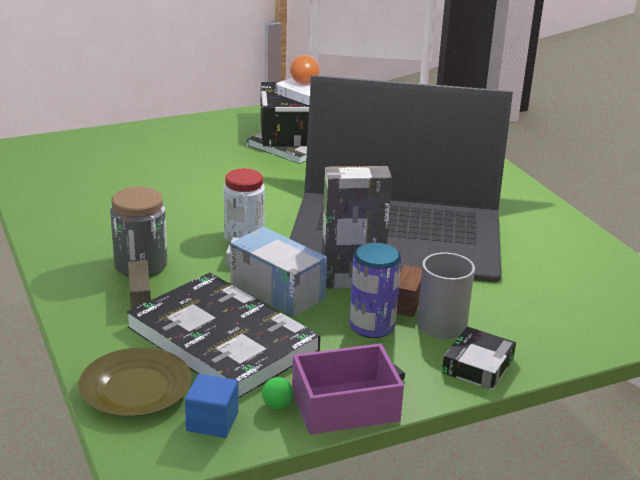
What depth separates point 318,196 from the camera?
1785 mm

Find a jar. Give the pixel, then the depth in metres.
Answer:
(138, 229), 1.503 metres

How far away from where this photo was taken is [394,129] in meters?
1.739

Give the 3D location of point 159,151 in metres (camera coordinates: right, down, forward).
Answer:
(-0.309, -0.170, 1.954)

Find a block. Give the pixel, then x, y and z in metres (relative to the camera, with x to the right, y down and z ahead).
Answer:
(409,290), at (0.129, 0.073, 1.464)

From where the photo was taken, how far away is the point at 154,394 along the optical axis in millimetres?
1300

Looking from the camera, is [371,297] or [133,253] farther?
[133,253]

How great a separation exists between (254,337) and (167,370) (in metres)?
0.126

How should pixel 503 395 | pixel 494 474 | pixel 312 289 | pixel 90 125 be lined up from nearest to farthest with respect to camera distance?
1. pixel 503 395
2. pixel 312 289
3. pixel 494 474
4. pixel 90 125

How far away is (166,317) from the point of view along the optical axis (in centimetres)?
141.4

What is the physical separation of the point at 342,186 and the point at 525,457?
1.380 metres

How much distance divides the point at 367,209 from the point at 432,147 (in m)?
0.309

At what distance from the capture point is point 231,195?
62.94 inches

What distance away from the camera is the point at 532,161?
416.1cm

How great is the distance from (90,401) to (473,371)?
495mm

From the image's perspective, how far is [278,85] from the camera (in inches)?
77.21

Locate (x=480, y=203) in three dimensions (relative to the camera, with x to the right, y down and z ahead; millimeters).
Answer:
(278, -63, 1762)

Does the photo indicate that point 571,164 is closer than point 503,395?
No

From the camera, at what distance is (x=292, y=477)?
2491mm
